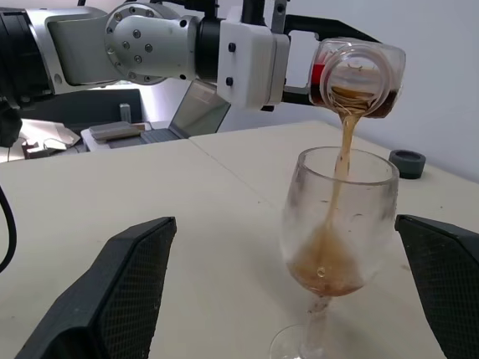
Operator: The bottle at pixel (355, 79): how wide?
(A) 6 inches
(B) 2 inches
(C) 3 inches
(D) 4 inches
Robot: (B) 2 inches
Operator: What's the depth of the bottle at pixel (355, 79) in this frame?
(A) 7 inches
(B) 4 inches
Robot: (A) 7 inches
